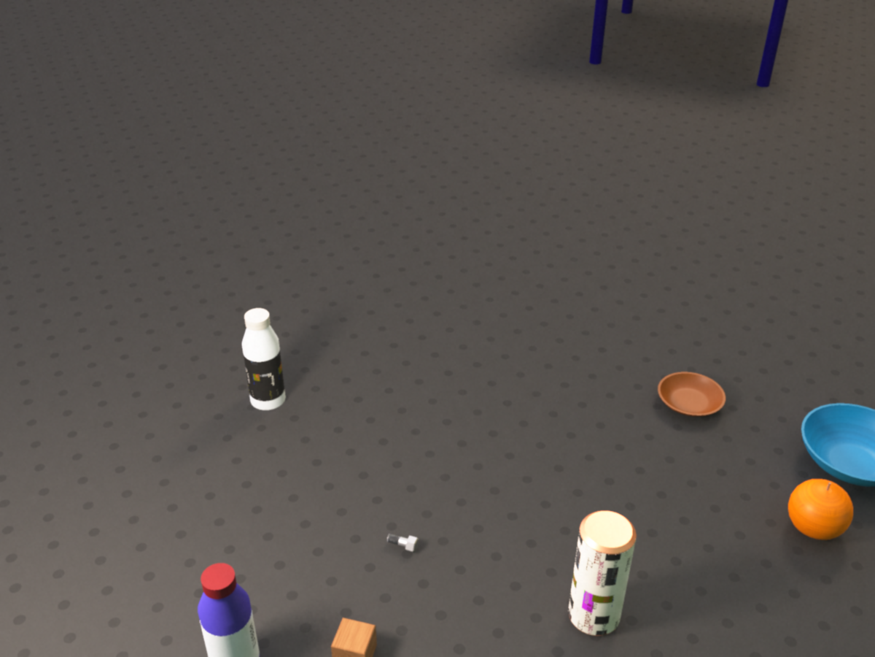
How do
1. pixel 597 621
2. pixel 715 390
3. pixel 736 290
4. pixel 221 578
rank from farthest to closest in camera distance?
1. pixel 736 290
2. pixel 715 390
3. pixel 597 621
4. pixel 221 578

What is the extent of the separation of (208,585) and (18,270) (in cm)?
86.1

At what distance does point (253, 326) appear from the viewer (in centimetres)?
116.2

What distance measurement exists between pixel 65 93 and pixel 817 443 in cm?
168.3

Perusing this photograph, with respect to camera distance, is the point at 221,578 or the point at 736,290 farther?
the point at 736,290

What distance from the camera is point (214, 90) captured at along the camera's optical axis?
81.55 inches

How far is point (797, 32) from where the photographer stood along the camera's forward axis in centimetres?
238.1

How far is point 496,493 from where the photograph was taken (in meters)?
1.117

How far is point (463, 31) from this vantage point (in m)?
2.374

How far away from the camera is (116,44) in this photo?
2.289 m

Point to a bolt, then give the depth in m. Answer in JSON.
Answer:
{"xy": [405, 542], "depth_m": 1.042}

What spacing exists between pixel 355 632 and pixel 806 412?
66.8 centimetres

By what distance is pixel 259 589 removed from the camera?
3.296ft

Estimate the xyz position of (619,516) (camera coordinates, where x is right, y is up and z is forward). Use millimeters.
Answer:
(176, -181, 912)

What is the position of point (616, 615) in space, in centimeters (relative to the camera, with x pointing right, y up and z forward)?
(17.9, -28.6, 94.5)

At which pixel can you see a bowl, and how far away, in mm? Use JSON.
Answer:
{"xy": [691, 393], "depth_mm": 1257}

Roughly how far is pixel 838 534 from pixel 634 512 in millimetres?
219

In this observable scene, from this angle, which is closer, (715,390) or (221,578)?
(221,578)

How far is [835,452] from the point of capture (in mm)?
1169
